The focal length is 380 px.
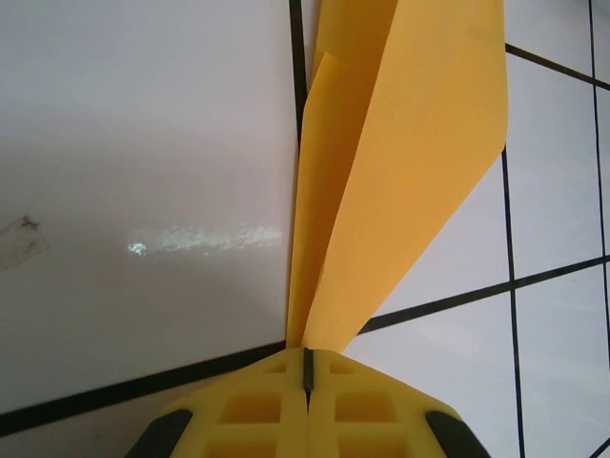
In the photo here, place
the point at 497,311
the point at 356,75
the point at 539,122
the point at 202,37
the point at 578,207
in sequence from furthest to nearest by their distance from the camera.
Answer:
1. the point at 578,207
2. the point at 539,122
3. the point at 497,311
4. the point at 356,75
5. the point at 202,37

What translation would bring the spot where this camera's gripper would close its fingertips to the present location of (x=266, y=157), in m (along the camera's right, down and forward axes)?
(-0.011, -0.052, 0.000)

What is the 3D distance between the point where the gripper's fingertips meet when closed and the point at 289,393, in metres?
0.026

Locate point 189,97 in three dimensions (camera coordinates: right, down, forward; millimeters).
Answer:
(-25, -30, 83)

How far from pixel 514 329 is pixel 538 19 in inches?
5.62

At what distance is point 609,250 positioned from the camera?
21.5 cm

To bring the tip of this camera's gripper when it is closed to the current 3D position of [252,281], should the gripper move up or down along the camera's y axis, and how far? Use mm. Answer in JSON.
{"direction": "up", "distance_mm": 22}

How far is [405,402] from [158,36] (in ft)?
0.289

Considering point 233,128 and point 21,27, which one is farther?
point 233,128

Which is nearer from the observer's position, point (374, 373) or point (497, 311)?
point (374, 373)

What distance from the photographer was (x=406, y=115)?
0.120 m

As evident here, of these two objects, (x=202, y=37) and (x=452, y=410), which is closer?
(x=452, y=410)

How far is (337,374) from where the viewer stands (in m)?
0.077

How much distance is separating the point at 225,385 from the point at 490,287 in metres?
0.116

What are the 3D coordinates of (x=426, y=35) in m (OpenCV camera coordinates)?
(0.042, -0.066, 0.126)

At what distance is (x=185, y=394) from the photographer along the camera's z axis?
8.1cm

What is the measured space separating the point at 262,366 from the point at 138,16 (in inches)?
3.07

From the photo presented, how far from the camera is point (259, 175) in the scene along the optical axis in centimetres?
9.3

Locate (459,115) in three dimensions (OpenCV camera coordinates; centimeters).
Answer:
(5.7, -4.2, 13.7)

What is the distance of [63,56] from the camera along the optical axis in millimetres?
70

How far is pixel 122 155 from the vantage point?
0.076 m

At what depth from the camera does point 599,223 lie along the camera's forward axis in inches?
8.20

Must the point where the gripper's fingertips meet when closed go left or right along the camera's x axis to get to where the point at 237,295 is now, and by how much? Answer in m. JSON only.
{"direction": "left", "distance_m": 0.017}

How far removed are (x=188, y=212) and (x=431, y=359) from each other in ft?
0.308

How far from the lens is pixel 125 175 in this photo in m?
0.076

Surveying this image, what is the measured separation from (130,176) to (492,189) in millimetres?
133

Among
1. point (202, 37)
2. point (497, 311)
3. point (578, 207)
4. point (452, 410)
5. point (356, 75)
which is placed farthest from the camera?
point (578, 207)
